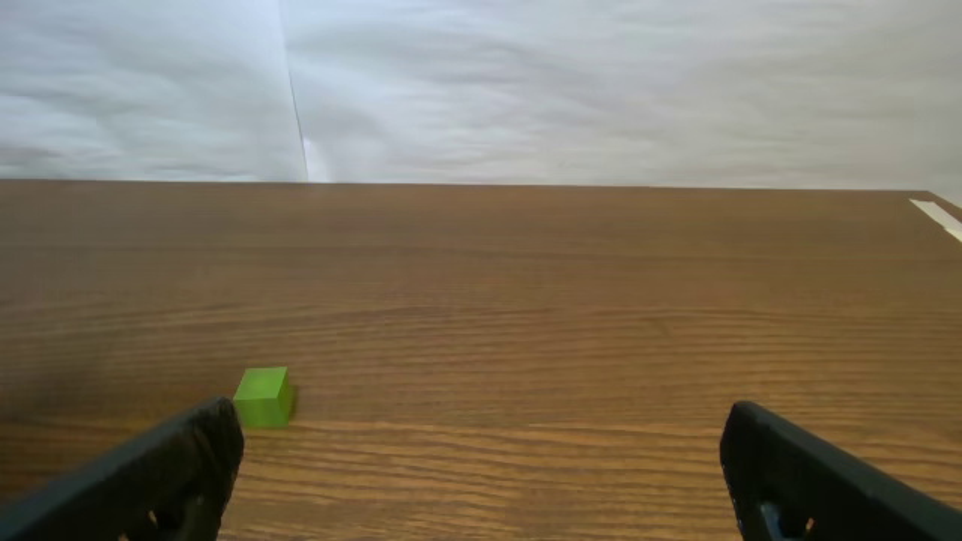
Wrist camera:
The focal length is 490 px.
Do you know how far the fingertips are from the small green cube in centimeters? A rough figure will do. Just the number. 24
